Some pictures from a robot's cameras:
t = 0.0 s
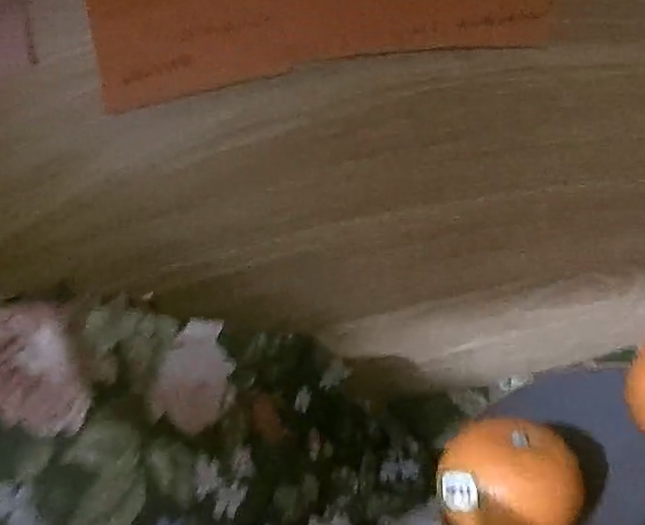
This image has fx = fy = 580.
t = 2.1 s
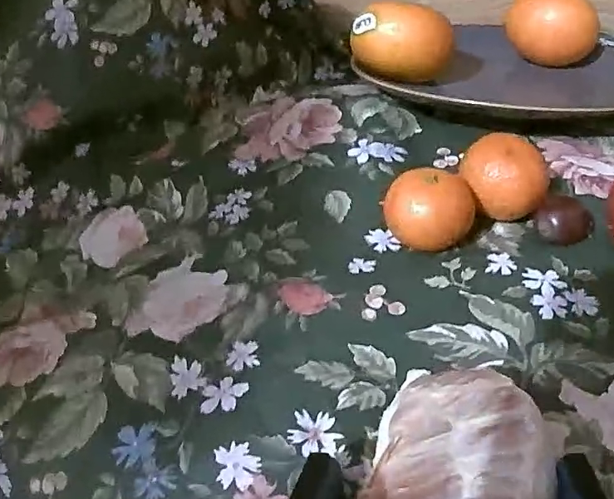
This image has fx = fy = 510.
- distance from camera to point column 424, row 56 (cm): 27.3
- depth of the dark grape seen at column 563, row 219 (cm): 17.7
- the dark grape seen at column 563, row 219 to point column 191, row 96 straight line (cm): 22.4
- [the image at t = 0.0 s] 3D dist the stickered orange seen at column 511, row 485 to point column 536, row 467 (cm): 1.3
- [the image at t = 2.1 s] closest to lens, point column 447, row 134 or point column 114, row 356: point column 114, row 356
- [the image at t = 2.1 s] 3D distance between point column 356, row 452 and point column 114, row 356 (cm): 9.3
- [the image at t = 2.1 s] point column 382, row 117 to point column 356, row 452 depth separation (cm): 14.6
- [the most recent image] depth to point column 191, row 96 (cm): 29.9
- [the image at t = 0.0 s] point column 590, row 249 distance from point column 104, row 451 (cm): 27.2
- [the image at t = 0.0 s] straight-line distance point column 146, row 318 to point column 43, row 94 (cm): 12.3
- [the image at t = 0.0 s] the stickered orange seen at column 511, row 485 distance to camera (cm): 20.0
